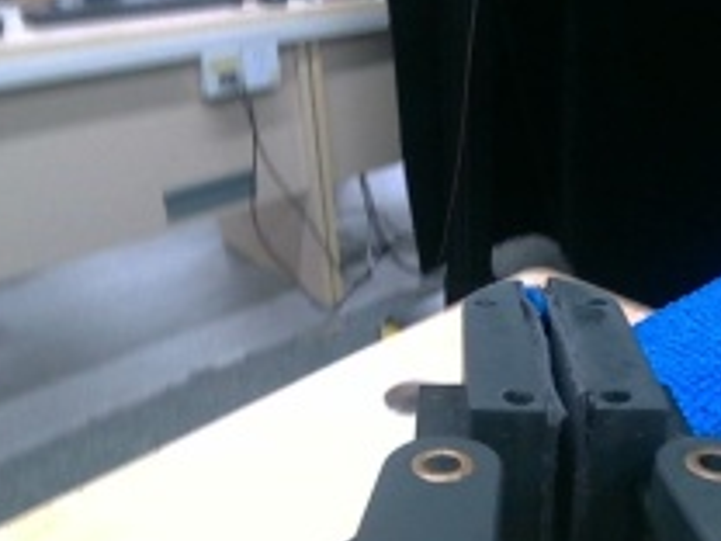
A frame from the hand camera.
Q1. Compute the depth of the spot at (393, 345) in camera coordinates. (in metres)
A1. 0.681

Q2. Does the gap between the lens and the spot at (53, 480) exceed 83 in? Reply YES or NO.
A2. NO

